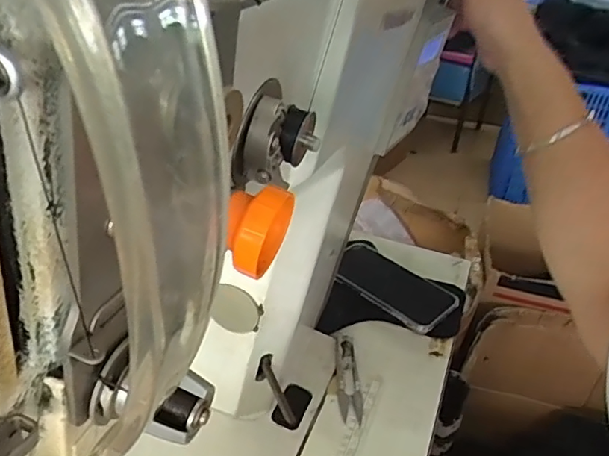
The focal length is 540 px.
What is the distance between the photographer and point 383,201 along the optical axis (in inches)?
53.14

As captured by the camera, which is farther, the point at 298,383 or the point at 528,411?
the point at 528,411

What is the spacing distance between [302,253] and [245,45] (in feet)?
0.584

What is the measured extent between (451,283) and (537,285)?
0.416 meters

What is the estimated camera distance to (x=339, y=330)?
2.051 feet

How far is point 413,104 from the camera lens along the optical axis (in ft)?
1.641

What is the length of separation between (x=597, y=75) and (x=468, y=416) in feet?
5.236

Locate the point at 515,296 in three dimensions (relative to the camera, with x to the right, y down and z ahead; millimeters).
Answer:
(404, 133, 1056)

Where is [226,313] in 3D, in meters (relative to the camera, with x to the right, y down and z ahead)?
(-0.062, 0.069, 0.428)

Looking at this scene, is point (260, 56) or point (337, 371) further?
point (337, 371)

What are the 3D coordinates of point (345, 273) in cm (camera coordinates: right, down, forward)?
(5.1, 5.8, 68.8)

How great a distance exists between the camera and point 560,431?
3.651 ft

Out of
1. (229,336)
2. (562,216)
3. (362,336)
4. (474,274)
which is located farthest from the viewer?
(474,274)

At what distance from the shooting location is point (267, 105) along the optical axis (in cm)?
19.4

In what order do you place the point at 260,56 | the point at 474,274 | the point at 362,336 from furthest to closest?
the point at 474,274
the point at 362,336
the point at 260,56

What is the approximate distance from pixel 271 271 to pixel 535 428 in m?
0.962

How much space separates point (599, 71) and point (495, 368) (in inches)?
60.67

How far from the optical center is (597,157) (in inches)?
18.42

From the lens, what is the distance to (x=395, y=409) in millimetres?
539

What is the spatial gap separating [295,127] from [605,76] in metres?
2.326

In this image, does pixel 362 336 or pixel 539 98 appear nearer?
pixel 539 98

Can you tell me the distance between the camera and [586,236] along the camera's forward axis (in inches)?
19.34

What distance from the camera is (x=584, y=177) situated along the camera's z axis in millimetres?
476
